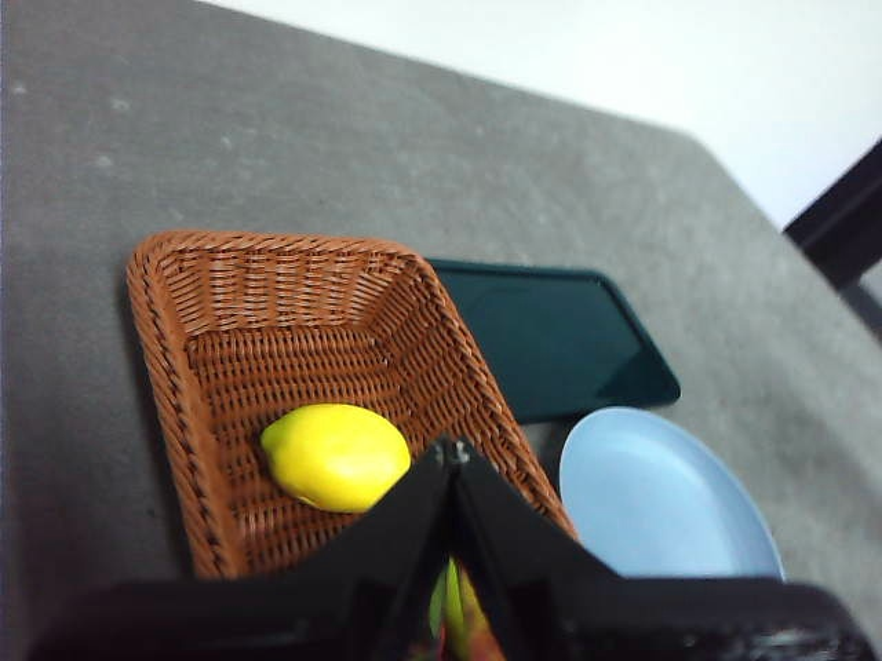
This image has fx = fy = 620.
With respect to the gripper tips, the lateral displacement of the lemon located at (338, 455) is 0.057 metres to the left.
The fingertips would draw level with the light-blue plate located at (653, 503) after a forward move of 0.301 metres.
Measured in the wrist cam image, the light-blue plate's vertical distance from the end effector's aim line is 0.228 metres down.
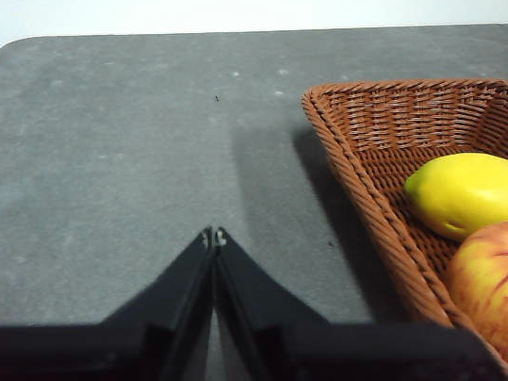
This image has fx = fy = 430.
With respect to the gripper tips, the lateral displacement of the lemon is 0.150 metres to the right.
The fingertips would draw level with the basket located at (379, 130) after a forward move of 0.263 metres.
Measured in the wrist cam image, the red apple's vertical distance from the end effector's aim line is 0.041 metres down.
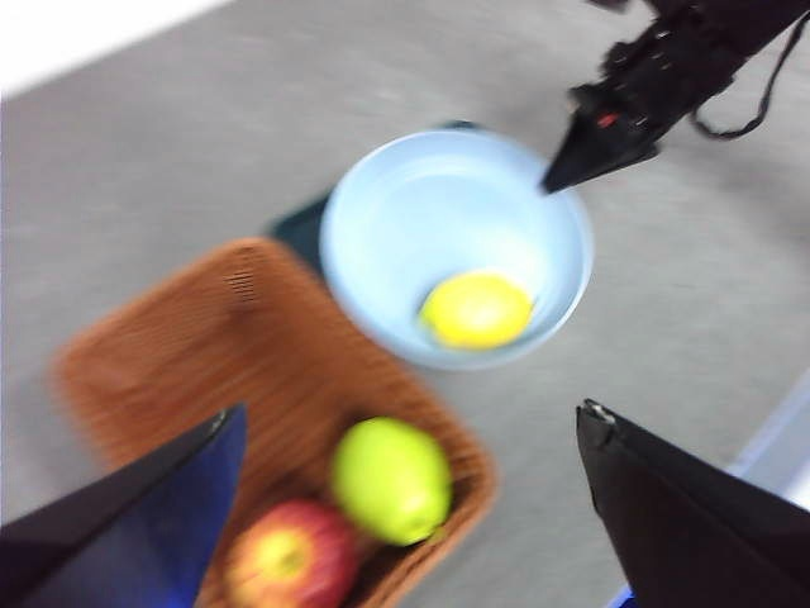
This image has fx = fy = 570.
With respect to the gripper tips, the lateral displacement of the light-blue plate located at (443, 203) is 0.025 metres to the right.
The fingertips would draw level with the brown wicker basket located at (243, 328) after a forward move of 0.351 metres.
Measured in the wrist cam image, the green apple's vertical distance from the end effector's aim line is 0.161 metres down.
